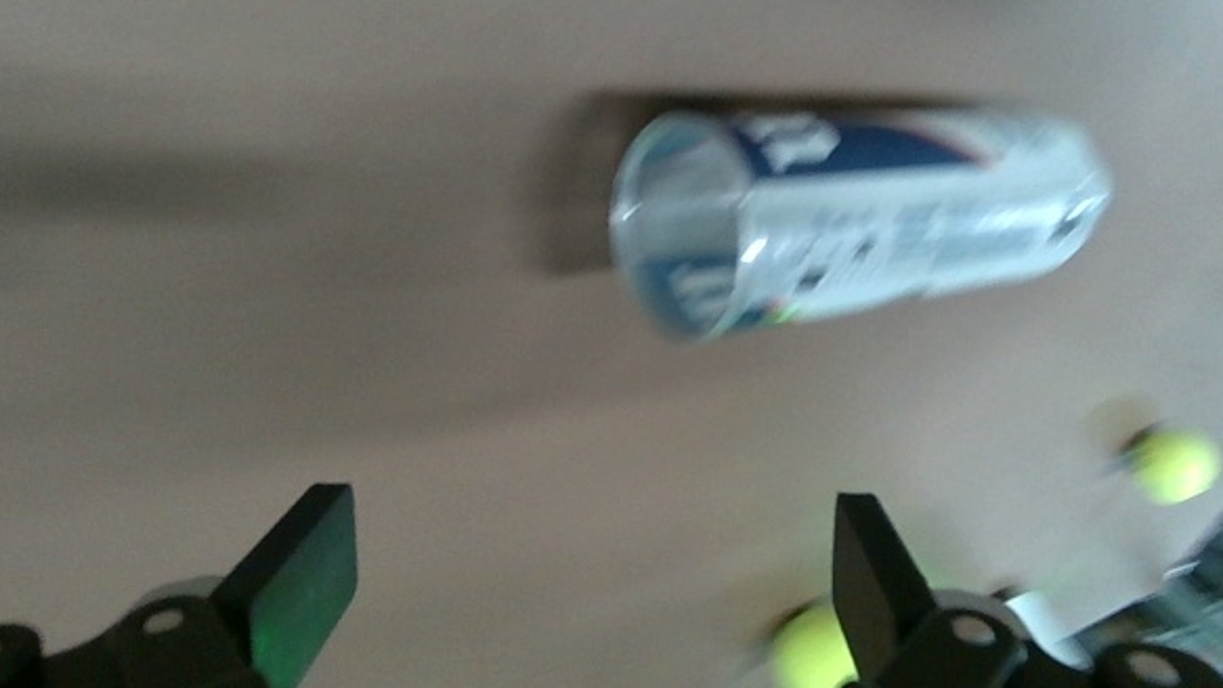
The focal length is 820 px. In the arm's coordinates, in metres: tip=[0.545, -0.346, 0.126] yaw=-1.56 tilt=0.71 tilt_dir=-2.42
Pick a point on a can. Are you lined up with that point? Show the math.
Can: pixel (754, 221)
Going straight down, the gripper lands at: (401, 212)
Offset right in the image ≈ 0.092 m
Offset up in the image ≈ 0.002 m
Image right, in the arm's axes = (cos(yaw), sin(yaw)) = (cos(-1.56), sin(-1.56)) = (0.011, -1.000)
Image up, in the arm's axes = (-sin(yaw), cos(yaw)) = (1.000, 0.011)
Move = offset right * image right + offset up * image up = 0.092 * (0.011, -1.000) + 0.002 * (1.000, 0.011) = (0.003, -0.092) m
New position = tip + move = (0.545, -0.346) + (0.003, -0.092) = (0.548, -0.438) m
Length of the move = sqrt(0.003^2 + (-0.092)^2) = 0.092 m
Lined up (within 0.02 m)? 0.092 >= 0.02, so no
